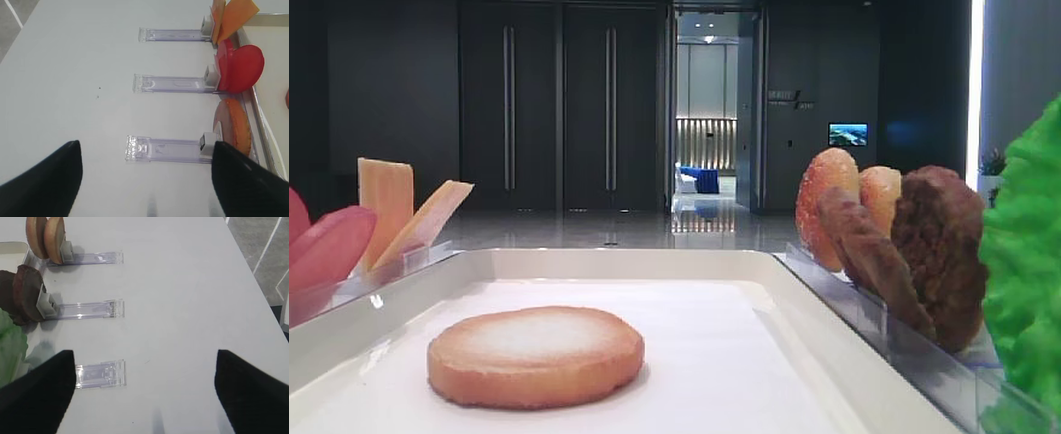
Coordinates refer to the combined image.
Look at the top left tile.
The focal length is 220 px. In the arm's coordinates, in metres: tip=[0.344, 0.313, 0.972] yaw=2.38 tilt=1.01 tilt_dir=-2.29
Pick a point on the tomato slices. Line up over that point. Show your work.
Tomato slices: pixel (238, 67)
Spot straight below the gripper: (156, 214)
Error right in the image ≈ 0.142 m
Error up in the image ≈ 0.200 m
Image right, in the arm's axes = (cos(yaw), sin(yaw)) = (cos(2.38), sin(2.38)) = (-0.724, 0.690)
Image up, in the arm's axes = (-sin(yaw), cos(yaw)) = (-0.690, -0.724)
Move = error right * image right + error up * image up = 0.142 * (-0.724, 0.690) + 0.200 * (-0.690, -0.724) = (-0.241, -0.047) m
Goal = tip + move = (0.344, 0.313) + (-0.241, -0.047) = (0.103, 0.266) m
Length of the move = sqrt((-0.241)^2 + (-0.047)^2) = 0.246 m
Lined up already (within 0.02 m)? 0.246 >= 0.02, so no
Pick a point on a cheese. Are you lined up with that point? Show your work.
Cheese: pixel (232, 15)
Spot straight below the gripper: (156, 214)
Error right in the image ≈ 0.155 m
Error up in the image ≈ 0.314 m
Image right, in the arm's axes = (cos(yaw), sin(yaw)) = (cos(2.38), sin(2.38)) = (-0.724, 0.690)
Image up, in the arm's axes = (-sin(yaw), cos(yaw)) = (-0.690, -0.724)
Move = error right * image right + error up * image up = 0.155 * (-0.724, 0.690) + 0.314 * (-0.690, -0.724) = (-0.329, -0.120) m
Goal = tip + move = (0.344, 0.313) + (-0.329, -0.120) = (0.015, 0.193) m
Length of the move = sqrt((-0.329)^2 + (-0.120)^2) = 0.350 m
Lined up (within 0.02 m)? 0.350 >= 0.02, so no
